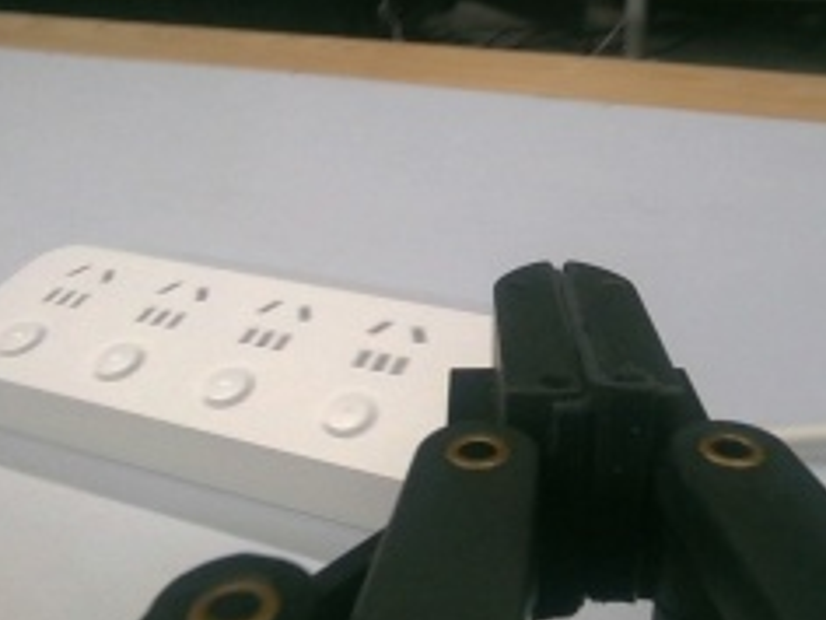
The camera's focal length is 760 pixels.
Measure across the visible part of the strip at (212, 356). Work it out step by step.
True size ~ 7.8 cm
Edge pixels: (190, 482), (228, 271)
Size in the image = sqrt((228 - 190)**2 + (482 - 271)**2) = 214 px
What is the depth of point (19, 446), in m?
0.264
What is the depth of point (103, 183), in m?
0.399
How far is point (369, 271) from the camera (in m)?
0.326
